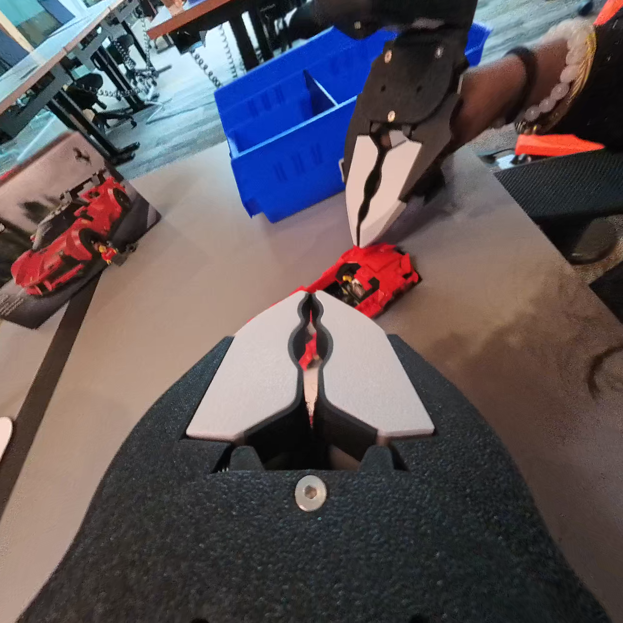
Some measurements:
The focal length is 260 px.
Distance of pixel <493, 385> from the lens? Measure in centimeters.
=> I'd say 19.3 cm.
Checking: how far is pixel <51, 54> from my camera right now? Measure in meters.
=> Around 1.950 m.
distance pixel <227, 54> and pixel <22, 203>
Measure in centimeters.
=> roughly 390.9 cm
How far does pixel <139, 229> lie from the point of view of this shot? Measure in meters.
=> 0.437 m from the camera.
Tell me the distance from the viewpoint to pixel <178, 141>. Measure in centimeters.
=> I'd estimate 236.5 cm.
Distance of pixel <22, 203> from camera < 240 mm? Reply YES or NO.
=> NO
